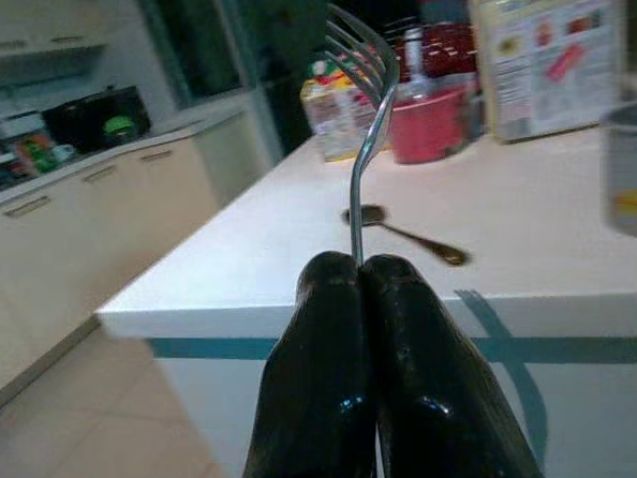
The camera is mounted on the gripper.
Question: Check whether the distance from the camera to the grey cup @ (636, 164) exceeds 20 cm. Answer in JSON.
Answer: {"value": true}

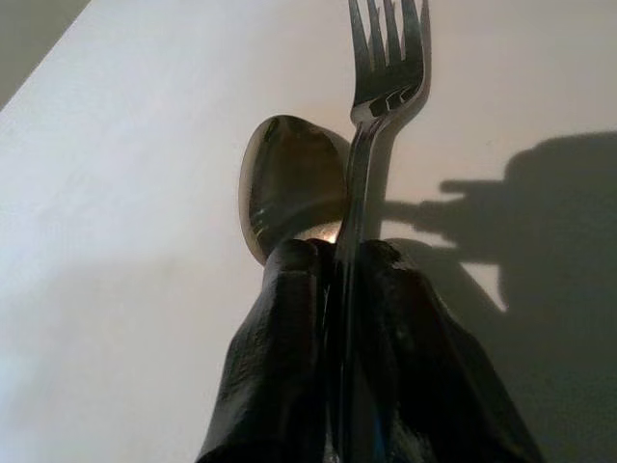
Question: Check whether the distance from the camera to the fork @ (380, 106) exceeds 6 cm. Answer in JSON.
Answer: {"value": true}

